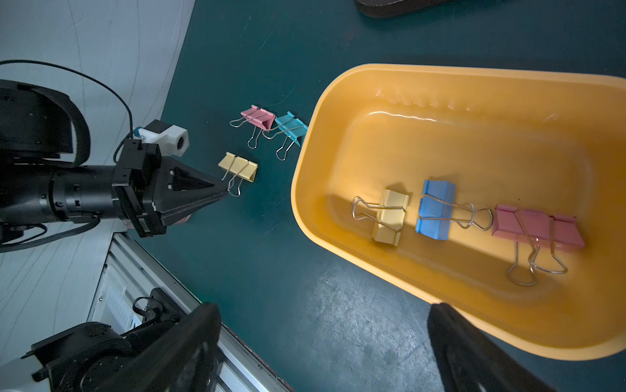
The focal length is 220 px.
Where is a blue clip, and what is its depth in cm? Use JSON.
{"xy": [436, 209], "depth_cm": 21.4}
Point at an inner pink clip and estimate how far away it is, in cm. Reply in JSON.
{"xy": [538, 226], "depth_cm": 17.9}
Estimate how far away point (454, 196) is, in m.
0.215
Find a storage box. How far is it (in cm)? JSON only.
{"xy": [440, 152], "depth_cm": 23.1}
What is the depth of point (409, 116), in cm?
24.9
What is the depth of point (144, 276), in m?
0.432
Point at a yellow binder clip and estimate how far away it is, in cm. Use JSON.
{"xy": [238, 165], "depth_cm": 33.6}
